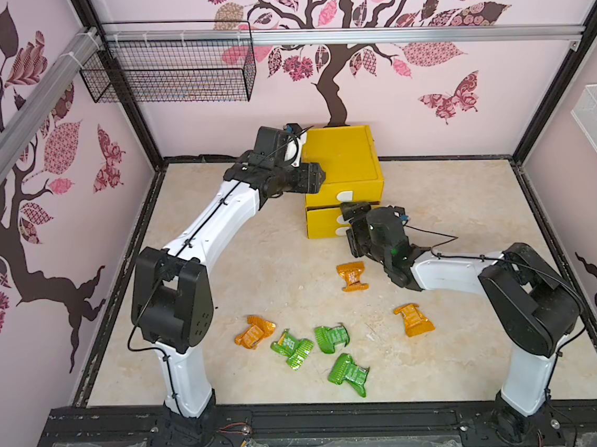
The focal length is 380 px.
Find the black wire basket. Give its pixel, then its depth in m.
(131, 62), 1.070 m
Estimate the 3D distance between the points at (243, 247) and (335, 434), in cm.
49.5
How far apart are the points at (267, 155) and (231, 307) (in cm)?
42.8
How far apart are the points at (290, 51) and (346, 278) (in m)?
0.614
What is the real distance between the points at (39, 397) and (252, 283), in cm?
45.6
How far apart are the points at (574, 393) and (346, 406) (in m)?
0.483
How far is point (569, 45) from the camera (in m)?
0.983
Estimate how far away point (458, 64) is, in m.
1.031
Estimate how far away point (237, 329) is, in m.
0.885
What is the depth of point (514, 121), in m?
1.186
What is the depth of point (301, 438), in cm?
74.4
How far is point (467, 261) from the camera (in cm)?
59.4
